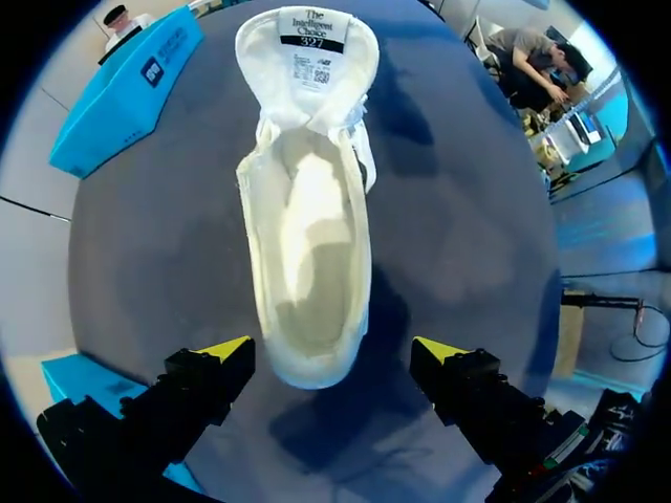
In the comparison between the spot at pixel x=232, y=353 and the spot at pixel x=479, y=385, the closer to the camera is the spot at pixel x=479, y=385.
From the lens, the spot at pixel x=268, y=420 is about 19.8 cm away.
Seen from the camera, the spot at pixel x=200, y=241 lies at a depth of 21.8 cm.
